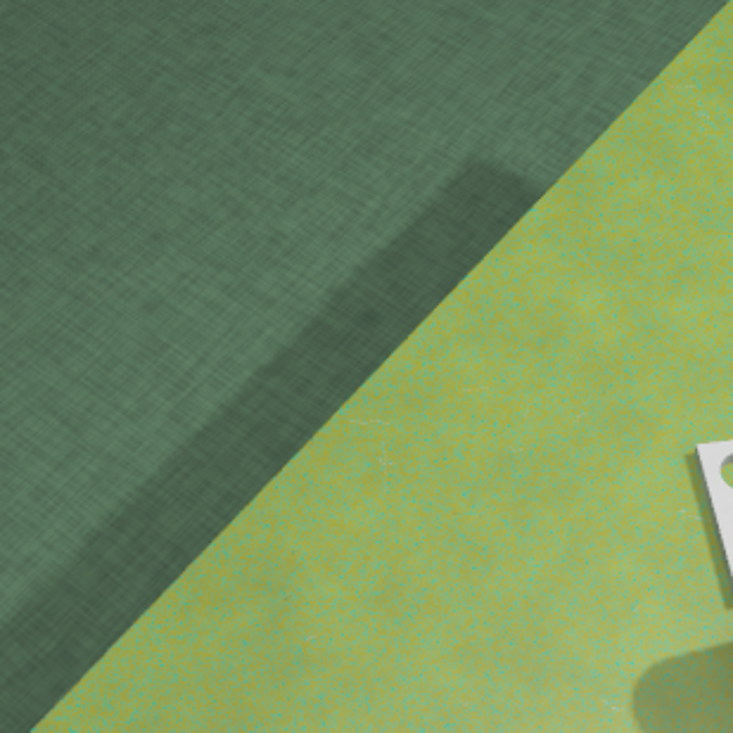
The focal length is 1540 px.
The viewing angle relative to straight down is 35°.
